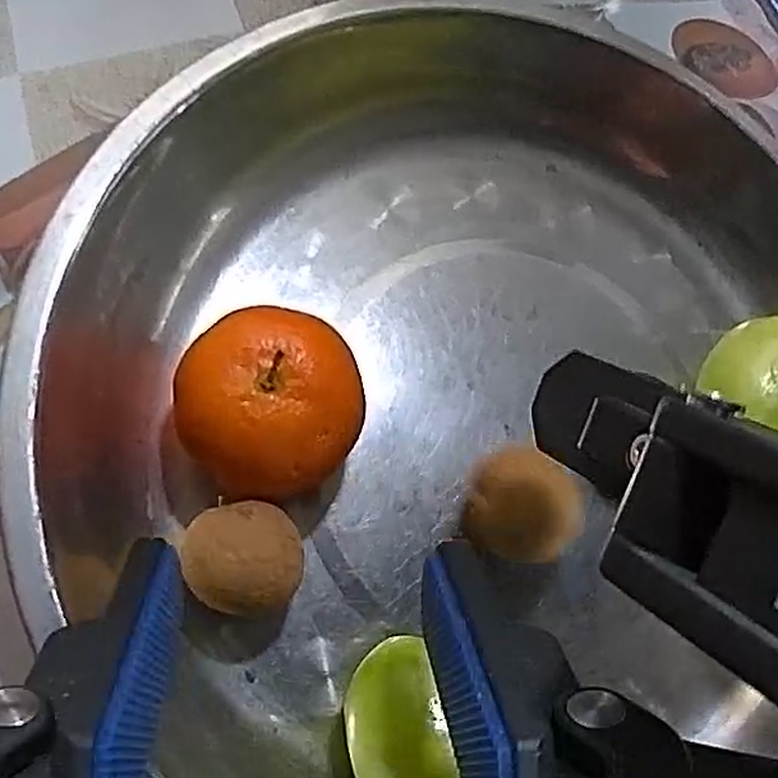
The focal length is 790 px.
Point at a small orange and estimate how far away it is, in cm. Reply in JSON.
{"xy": [268, 390], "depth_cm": 15.0}
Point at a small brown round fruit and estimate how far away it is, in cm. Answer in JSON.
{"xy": [240, 551], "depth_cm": 15.1}
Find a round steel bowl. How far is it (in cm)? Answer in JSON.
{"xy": [488, 188], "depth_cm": 21.1}
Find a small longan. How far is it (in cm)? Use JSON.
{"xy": [524, 505], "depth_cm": 16.4}
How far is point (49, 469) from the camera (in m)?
0.143
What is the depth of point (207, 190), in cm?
18.4
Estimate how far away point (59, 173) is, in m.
0.196
